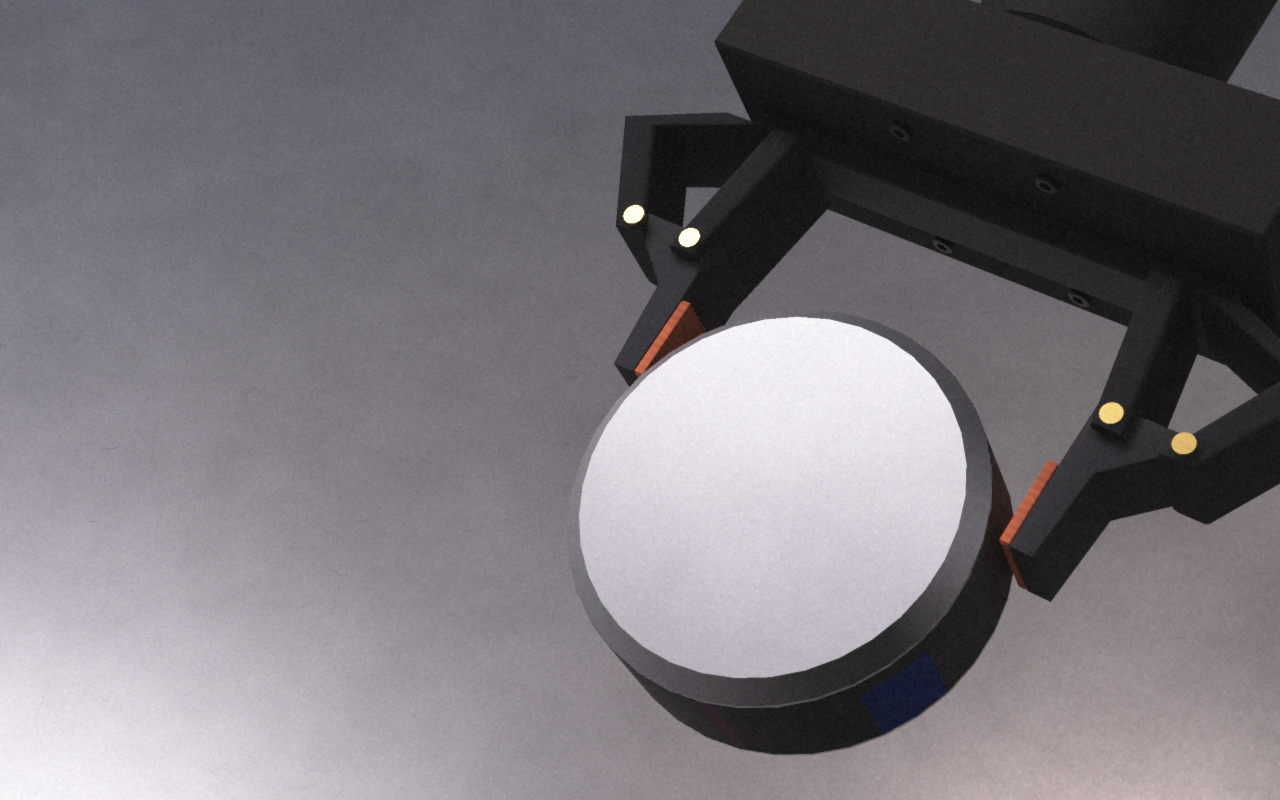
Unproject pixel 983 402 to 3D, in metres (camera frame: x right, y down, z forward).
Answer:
(0.141, 0.001, 0.900)

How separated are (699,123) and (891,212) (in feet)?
0.151

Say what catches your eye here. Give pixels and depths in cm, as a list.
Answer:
- can (793, 532): 41.4 cm

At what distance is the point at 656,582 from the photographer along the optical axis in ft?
1.372

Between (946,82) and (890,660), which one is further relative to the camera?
(946,82)

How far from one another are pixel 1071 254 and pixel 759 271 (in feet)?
0.240

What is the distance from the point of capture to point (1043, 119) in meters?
0.427

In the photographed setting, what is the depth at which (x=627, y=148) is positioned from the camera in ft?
1.568

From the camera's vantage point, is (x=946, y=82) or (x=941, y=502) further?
(x=946, y=82)

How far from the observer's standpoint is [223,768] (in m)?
0.748

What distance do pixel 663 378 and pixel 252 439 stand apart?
0.449m

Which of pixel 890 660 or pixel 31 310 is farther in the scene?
pixel 31 310

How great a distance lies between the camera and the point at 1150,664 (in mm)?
806

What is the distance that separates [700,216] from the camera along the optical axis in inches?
18.17

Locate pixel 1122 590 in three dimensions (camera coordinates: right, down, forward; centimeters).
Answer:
(18.3, 7.2, 83.1)

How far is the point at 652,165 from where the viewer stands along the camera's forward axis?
1.559 ft

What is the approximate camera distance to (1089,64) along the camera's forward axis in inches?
16.91

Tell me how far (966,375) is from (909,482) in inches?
20.01
